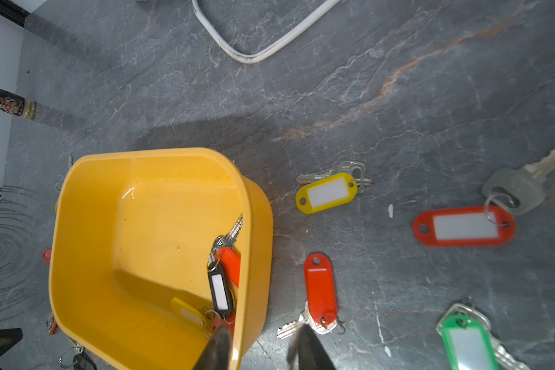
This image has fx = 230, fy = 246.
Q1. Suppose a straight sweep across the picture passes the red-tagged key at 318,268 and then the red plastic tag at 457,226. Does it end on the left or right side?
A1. right

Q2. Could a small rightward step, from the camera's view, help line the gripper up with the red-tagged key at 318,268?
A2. yes

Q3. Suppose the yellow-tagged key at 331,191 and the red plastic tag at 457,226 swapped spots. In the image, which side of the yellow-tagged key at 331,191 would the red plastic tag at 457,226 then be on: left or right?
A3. left

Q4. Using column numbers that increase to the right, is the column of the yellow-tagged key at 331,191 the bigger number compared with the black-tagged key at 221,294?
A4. yes

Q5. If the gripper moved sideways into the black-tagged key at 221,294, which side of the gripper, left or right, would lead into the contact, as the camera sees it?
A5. left

